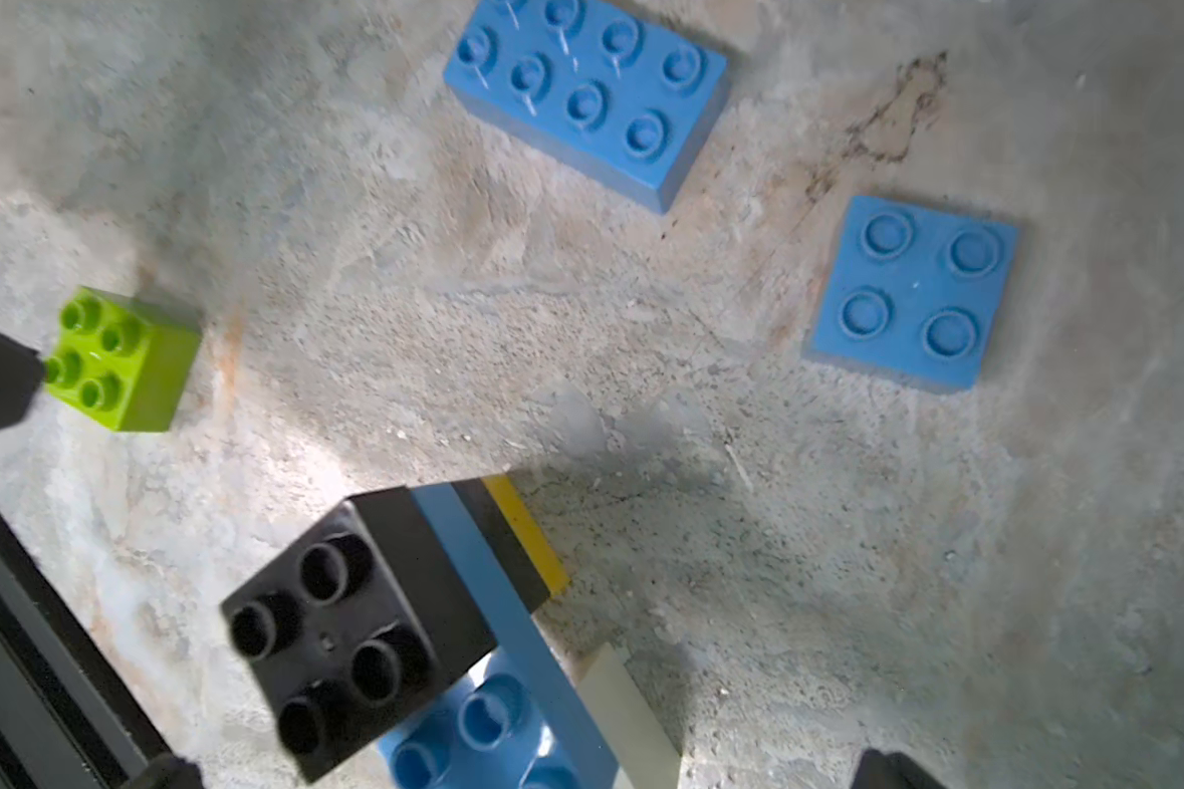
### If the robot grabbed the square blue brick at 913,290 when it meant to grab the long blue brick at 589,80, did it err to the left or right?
right

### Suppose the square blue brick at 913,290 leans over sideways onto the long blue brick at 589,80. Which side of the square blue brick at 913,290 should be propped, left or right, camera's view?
left

